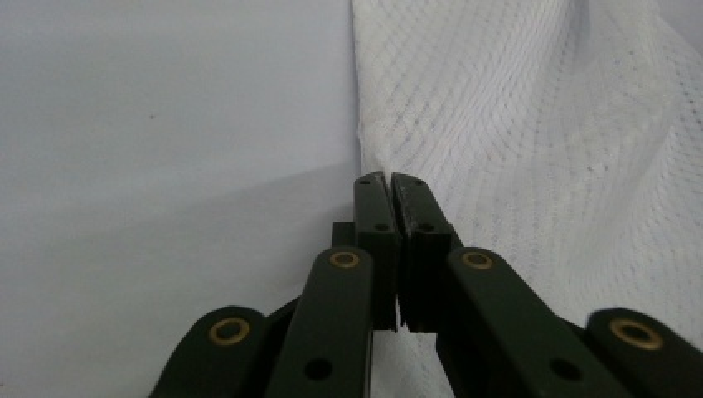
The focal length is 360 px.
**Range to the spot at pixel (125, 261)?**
around 0.111 meters

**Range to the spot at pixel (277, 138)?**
around 0.136 meters

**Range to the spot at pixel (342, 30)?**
around 0.153 meters

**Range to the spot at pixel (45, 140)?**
around 0.108 meters

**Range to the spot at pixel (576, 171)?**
around 0.173 meters

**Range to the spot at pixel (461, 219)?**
around 0.141 meters

